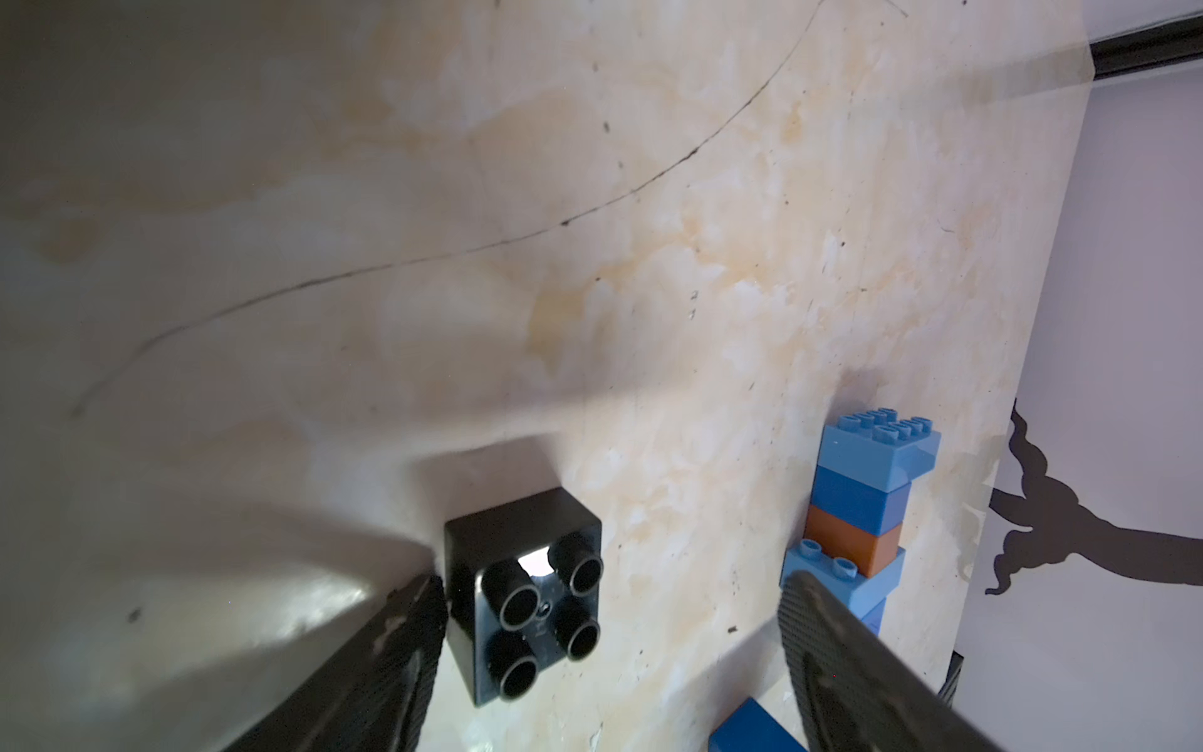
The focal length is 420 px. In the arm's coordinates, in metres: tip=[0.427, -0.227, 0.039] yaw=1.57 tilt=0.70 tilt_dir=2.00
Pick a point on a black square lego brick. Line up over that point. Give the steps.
Black square lego brick: pixel (520, 599)
Going straight down, the gripper lands at: (597, 590)
Gap right in the picture ≈ -0.018 m
Gap up in the picture ≈ 0.006 m (measured in the arm's xy plane; from this camera angle, the point appears below the landing spot)
Picture right, in the arm's axes = (cos(yaw), sin(yaw)) = (cos(1.57), sin(1.57)) = (0.001, 1.000)
Picture up, in the arm's axes = (-sin(yaw), cos(yaw)) = (-1.000, 0.001)
Move = gap right * picture right + gap up * picture up = -0.018 * (0.001, 1.000) + 0.006 * (-1.000, 0.001) = (-0.006, -0.018) m
New position = tip + move = (0.427, -0.227) + (-0.006, -0.018) = (0.421, -0.245) m
Length of the move = sqrt((-0.006)^2 + (-0.018)^2) = 0.019 m
Lined up before the move (within 0.02 m)? 0.019 < 0.02, so yes
